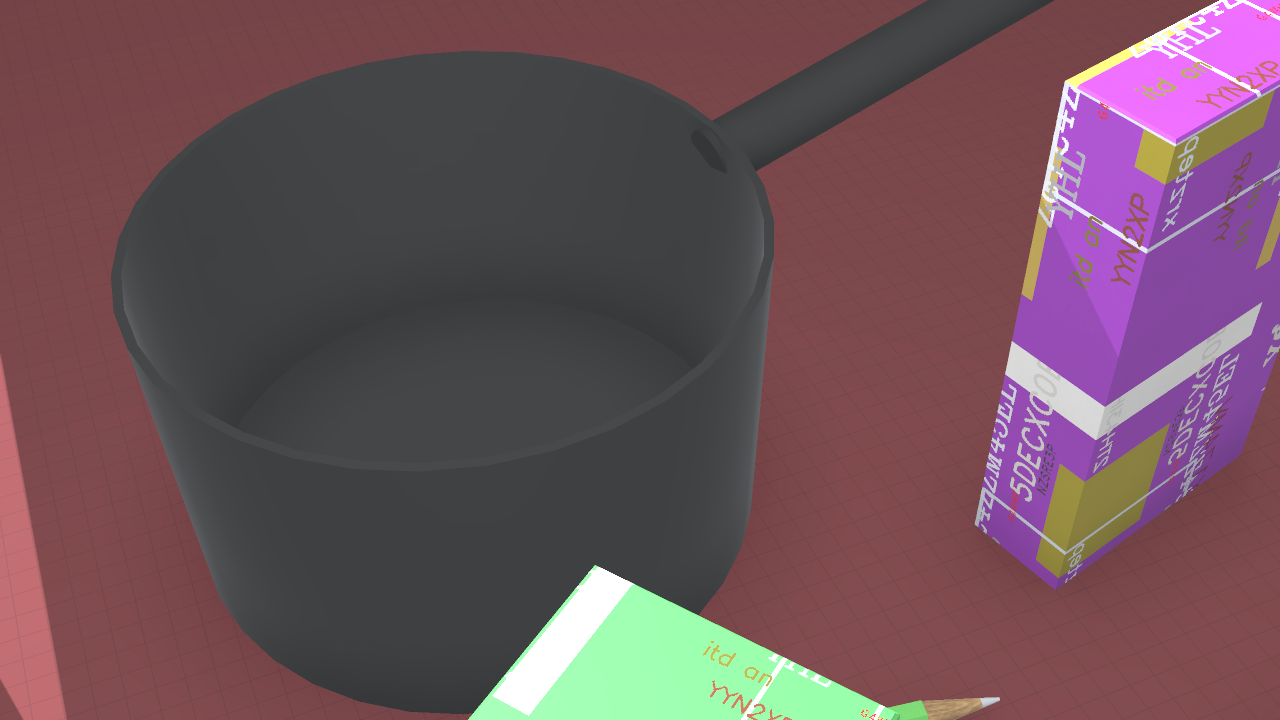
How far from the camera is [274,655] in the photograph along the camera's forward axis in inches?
19.55

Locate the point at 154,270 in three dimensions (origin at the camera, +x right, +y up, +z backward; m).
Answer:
(-0.155, 0.028, -0.495)

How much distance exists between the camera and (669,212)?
1.818ft

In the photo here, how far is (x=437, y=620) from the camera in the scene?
0.45 metres

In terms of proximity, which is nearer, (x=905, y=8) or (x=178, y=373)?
(x=178, y=373)

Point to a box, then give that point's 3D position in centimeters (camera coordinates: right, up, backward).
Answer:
(1143, 291), at (13.8, 1.9, -42.7)

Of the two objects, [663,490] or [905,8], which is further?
[905,8]

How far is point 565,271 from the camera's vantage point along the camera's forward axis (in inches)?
23.78

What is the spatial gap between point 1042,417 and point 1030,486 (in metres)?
0.03

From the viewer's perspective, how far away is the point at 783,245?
2.124 feet

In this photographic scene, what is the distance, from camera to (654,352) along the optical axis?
0.60 metres

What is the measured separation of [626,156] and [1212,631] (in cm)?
25.3

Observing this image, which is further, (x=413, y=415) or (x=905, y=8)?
(x=905, y=8)

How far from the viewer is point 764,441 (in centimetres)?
56.6

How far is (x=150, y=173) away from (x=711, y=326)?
284 millimetres

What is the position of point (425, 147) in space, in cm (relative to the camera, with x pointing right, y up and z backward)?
(-7.8, 7.8, -56.8)

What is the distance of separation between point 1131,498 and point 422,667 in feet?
0.77

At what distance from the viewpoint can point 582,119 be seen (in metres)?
0.55
